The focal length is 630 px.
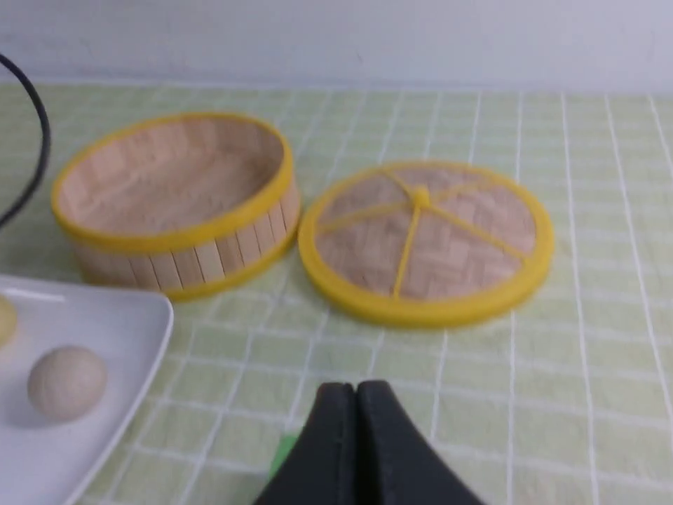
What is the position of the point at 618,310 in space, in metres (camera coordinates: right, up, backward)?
(0.220, -0.045, -0.500)

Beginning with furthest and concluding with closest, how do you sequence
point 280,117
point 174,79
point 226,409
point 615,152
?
point 174,79, point 280,117, point 615,152, point 226,409

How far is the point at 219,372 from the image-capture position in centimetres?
48.5

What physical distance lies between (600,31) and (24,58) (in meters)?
0.818

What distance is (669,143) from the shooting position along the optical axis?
2.264 ft

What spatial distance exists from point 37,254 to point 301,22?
448mm

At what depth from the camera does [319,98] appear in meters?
0.863

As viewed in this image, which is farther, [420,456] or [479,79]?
[479,79]

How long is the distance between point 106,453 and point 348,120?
0.518 meters

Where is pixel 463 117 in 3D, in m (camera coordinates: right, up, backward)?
(0.154, 0.165, -0.782)

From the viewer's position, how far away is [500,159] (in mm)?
695

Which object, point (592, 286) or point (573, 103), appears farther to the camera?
point (573, 103)

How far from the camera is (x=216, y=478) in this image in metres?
0.411

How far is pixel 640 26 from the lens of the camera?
0.747m

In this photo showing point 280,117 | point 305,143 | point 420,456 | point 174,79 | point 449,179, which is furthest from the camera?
point 174,79

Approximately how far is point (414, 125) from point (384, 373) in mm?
398

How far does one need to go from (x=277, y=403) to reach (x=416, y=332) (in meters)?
0.123

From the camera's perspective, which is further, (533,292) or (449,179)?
(449,179)

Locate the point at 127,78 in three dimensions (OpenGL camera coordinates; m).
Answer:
(-0.314, 0.261, -0.959)

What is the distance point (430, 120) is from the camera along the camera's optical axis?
0.783 meters

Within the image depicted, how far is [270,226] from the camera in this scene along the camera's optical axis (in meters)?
0.566

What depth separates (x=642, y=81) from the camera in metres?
0.785

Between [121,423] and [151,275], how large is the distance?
0.139m
